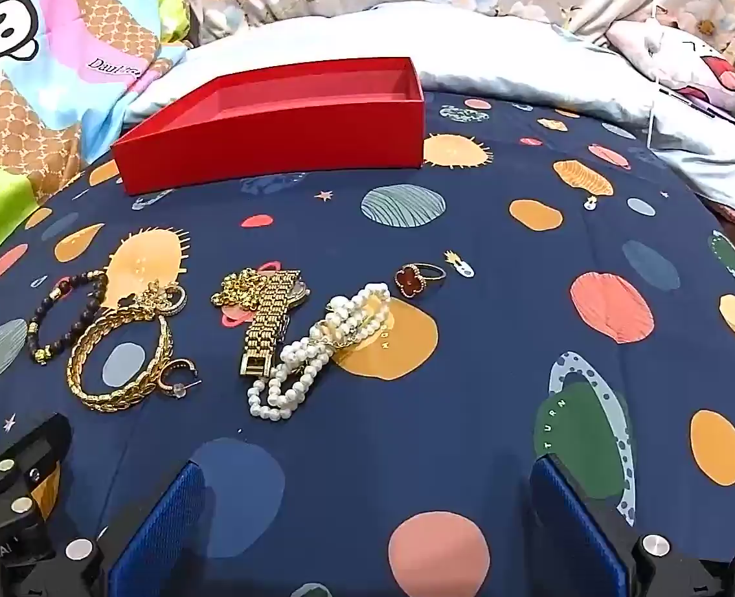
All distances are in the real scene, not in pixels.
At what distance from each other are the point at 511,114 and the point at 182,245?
361 millimetres

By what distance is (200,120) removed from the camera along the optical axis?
1.316ft

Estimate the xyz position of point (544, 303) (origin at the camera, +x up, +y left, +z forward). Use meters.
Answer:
(-0.001, -0.081, 0.171)

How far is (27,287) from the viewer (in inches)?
8.33

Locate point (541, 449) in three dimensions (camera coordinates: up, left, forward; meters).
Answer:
(-0.050, -0.059, 0.120)

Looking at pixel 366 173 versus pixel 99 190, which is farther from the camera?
pixel 99 190

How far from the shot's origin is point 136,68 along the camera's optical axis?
1.729 feet

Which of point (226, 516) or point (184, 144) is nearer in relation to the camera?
point (226, 516)

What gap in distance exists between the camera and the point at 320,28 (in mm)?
893

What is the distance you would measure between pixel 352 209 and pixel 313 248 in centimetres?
4.2

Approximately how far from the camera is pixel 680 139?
1.311 feet

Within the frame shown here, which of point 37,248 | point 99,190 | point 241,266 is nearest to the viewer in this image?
point 241,266

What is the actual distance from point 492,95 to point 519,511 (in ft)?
1.558

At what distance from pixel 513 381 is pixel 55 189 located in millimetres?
519

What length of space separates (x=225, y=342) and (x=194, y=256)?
76 millimetres

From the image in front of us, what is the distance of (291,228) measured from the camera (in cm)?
22.4

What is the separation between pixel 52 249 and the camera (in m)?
0.245

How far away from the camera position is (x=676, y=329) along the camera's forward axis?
0.513 ft

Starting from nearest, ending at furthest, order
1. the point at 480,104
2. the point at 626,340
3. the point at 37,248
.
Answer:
the point at 626,340 < the point at 37,248 < the point at 480,104

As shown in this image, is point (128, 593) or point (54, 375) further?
point (54, 375)

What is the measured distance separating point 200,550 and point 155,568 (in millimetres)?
35

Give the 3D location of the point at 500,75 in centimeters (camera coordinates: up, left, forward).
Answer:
(28.1, -16.1, 42.2)

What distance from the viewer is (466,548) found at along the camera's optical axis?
9.8 cm
